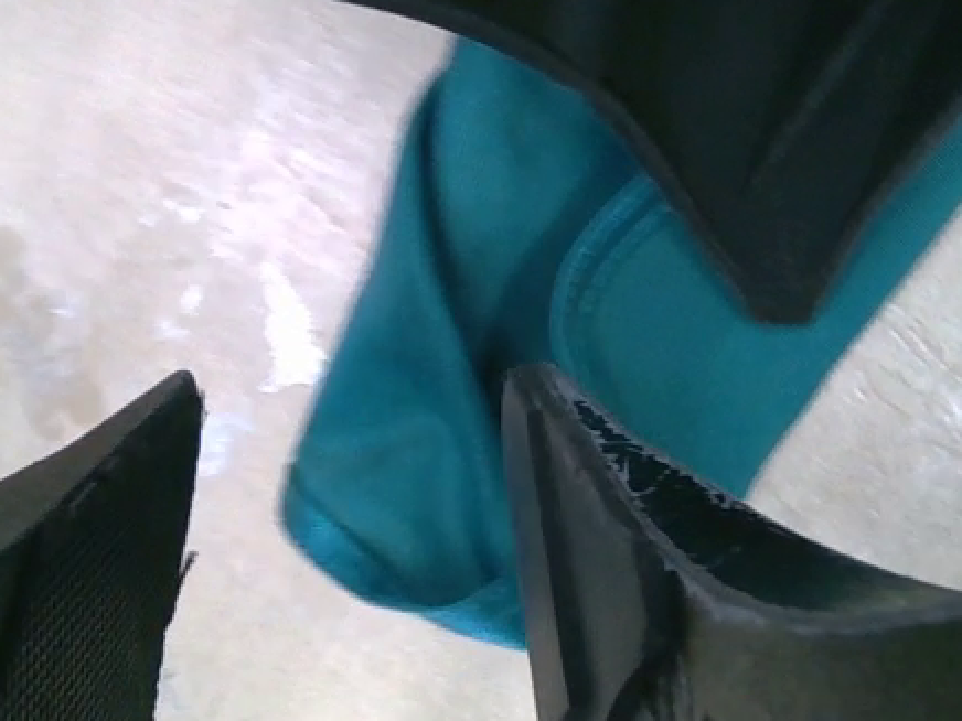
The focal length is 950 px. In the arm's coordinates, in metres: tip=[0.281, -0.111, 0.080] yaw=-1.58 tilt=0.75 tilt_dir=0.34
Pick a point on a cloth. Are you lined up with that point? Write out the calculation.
Cloth: at (541, 267)
Going straight down, the gripper lands at: (448, 320)
Error right in the picture ≈ 0.018 m
Error up in the picture ≈ 0.011 m
Picture right, in the arm's axes = (cos(yaw), sin(yaw)) = (cos(-1.58), sin(-1.58)) = (-0.009, -1.000)
Picture up, in the arm's axes = (-sin(yaw), cos(yaw)) = (1.000, -0.009)
Move = error right × picture right + error up × picture up = 0.018 × (-0.009, -1.000) + 0.011 × (1.000, -0.009) = (0.011, -0.018) m
Target = tip + move = (0.281, -0.111) + (0.011, -0.018) = (0.292, -0.129) m
Distance to move = √(0.011² + (-0.018)²) = 0.021 m
Lined up (within 0.02 m)? 0.021 ≥ 0.02, so no
